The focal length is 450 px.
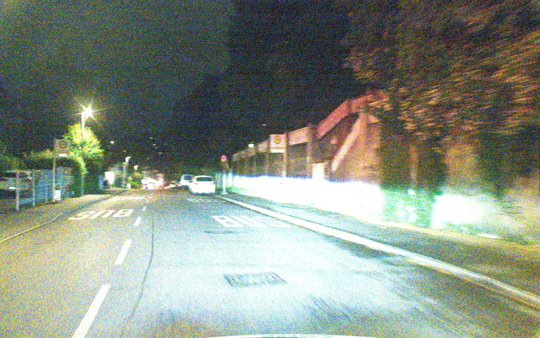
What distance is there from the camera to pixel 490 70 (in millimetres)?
9624

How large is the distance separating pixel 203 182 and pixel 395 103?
24.8 metres

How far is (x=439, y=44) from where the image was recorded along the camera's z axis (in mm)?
9405

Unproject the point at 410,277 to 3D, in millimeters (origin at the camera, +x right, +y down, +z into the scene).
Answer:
(2032, 1583, 6794)

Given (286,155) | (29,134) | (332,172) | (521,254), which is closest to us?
(521,254)

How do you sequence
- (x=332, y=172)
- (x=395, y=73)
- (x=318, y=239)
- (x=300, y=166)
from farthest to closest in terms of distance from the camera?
(x=300, y=166) → (x=332, y=172) → (x=395, y=73) → (x=318, y=239)

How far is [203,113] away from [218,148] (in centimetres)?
1483

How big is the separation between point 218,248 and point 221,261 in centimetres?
148

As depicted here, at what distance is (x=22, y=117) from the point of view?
149 feet

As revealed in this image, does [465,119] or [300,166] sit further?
[300,166]

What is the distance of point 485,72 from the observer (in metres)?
8.99

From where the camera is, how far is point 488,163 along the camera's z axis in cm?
1009

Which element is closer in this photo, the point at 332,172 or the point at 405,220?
the point at 405,220

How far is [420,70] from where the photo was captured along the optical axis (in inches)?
410

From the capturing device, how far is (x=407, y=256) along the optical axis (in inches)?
341

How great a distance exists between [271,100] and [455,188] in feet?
53.3

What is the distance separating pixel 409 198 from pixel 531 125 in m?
4.49

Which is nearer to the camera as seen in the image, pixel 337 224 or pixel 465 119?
pixel 465 119

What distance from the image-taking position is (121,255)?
8.49 m

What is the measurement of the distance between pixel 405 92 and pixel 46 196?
20.1 m

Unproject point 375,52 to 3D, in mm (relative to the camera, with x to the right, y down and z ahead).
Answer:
(2734, -2914, 12233)

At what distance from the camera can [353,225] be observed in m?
12.8

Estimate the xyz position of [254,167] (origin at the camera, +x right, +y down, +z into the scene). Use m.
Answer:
(-1.42, 0.09, 32.19)
